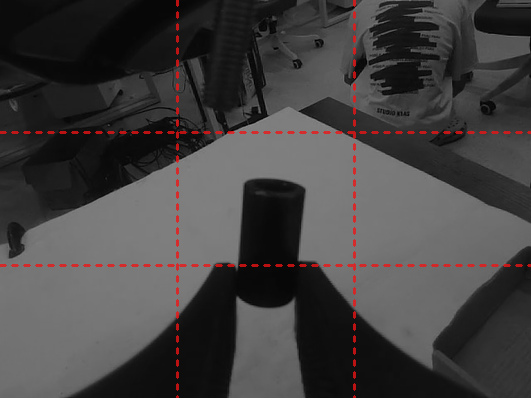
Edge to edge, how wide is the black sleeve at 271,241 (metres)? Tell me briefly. About 0.017 metres across.
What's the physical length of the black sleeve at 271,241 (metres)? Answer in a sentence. It measures roughly 0.037 metres.
